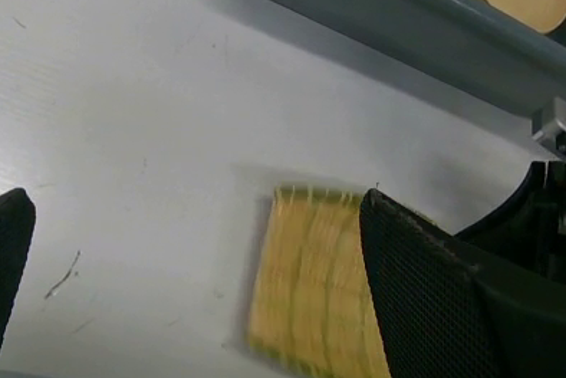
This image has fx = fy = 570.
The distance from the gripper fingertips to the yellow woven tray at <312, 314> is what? Around 34.6 centimeters.
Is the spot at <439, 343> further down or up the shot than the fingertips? Down.
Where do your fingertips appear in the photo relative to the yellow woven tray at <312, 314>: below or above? Above.
